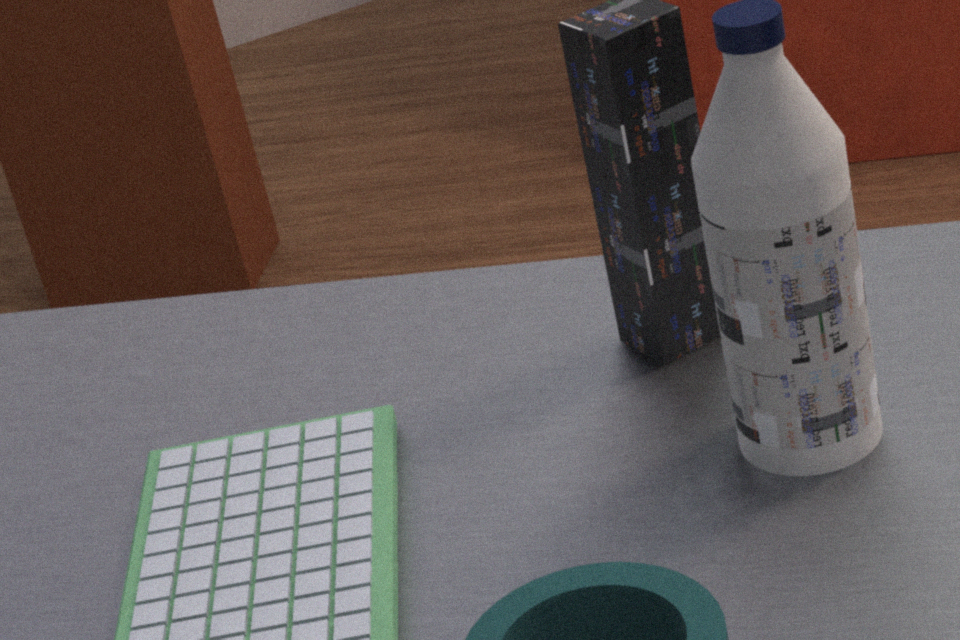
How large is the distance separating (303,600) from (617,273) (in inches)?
10.14

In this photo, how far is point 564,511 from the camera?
1.01 m

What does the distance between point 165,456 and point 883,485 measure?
1.197ft

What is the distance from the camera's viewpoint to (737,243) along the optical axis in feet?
3.09

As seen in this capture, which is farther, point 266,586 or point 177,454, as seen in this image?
point 177,454

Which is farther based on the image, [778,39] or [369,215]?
[369,215]

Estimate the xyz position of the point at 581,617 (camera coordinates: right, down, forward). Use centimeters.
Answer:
(4.2, 12.3, 87.9)

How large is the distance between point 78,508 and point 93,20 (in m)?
1.72

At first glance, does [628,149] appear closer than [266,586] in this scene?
No

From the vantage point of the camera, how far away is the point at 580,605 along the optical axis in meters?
0.88

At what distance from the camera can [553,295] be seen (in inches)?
46.98

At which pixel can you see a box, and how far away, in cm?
(643, 170), 105.4 cm

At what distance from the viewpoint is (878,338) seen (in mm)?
1085

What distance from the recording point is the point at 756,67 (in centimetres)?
91.5

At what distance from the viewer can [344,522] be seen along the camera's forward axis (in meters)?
1.01

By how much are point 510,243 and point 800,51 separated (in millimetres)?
461

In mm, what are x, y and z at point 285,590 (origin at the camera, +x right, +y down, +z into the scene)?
(-88, 123, 968)

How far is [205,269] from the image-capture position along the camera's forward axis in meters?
2.89
